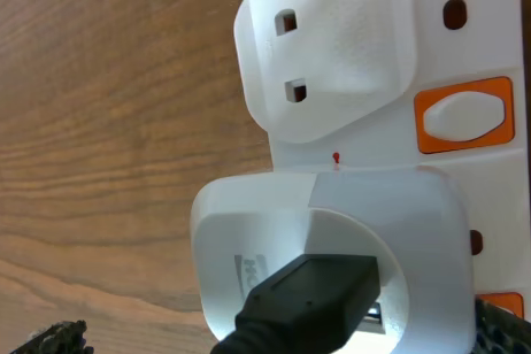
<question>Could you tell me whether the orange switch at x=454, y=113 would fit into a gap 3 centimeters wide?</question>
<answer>yes</answer>
